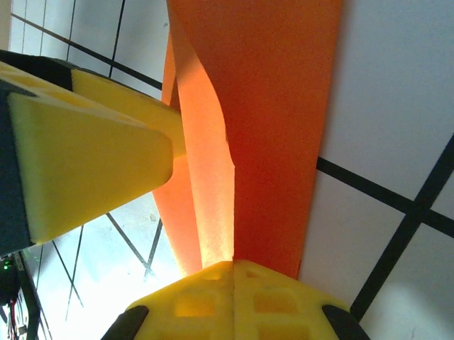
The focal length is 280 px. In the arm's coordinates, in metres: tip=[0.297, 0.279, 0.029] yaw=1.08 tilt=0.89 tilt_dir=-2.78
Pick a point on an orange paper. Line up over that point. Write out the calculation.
Orange paper: at (277, 120)
Going straight down, the gripper lands at: (265, 265)
Error right in the image ≈ 0.011 m
Error up in the image ≈ 0.052 m
Image right, in the arm's axes = (cos(yaw), sin(yaw)) = (cos(1.08), sin(1.08)) = (0.471, 0.882)
Image up, in the arm's axes = (-sin(yaw), cos(yaw)) = (-0.882, 0.471)
Move = error right × image right + error up × image up = 0.011 × (0.471, 0.882) + 0.052 × (-0.882, 0.471) = (-0.041, 0.034) m
New position = tip + move = (0.297, 0.279) + (-0.041, 0.034) = (0.256, 0.313) m
Distance to move = √((-0.041)² + 0.034²) = 0.053 m
Lined up already (within 0.02 m)? 0.053 ≥ 0.02, so no
